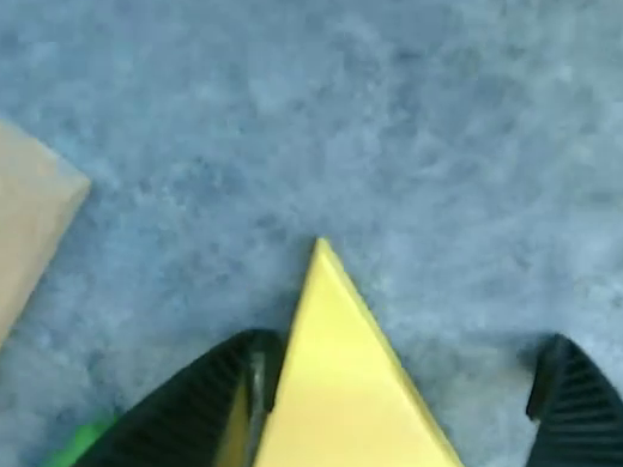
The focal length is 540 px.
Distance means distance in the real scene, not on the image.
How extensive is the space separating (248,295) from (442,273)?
42mm

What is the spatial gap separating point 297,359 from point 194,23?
0.068 metres

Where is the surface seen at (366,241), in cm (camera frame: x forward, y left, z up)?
(11.2, -1.1, -0.2)

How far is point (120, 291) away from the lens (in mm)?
117

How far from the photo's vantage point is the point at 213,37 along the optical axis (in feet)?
0.324

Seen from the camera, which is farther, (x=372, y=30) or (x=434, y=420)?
(x=434, y=420)

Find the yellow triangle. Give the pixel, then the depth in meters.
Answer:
(340,425), 0.116 meters

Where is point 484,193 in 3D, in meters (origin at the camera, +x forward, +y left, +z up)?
(0.108, -0.035, 0.008)

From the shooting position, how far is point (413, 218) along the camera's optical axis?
0.110 m

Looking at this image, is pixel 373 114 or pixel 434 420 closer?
pixel 373 114

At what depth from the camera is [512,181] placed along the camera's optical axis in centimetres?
10.7

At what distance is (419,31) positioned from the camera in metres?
0.098

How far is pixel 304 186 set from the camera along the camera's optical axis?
0.355 ft

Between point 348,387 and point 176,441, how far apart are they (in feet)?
0.129

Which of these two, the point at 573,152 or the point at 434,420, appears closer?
the point at 573,152

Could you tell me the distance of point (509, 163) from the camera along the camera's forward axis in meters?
0.106

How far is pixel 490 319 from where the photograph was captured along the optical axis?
0.386 ft

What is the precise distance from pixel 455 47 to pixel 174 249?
0.224ft
